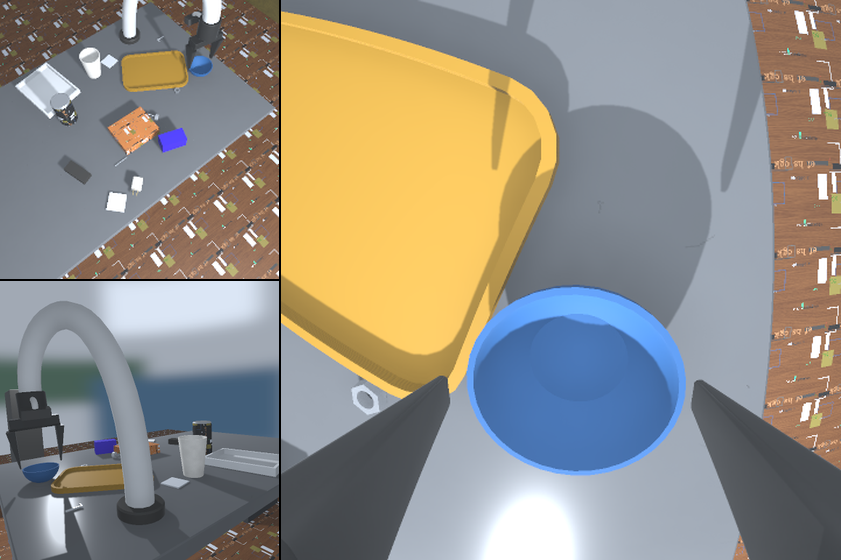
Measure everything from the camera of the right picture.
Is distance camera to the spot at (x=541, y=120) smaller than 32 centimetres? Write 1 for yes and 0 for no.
1
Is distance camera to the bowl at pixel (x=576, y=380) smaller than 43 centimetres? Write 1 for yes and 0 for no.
1
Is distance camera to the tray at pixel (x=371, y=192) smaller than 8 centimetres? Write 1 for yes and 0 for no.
0
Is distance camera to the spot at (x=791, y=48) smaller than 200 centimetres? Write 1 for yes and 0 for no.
1
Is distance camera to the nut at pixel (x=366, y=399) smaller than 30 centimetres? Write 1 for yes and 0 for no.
1
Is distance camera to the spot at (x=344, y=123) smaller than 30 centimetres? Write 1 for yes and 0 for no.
1
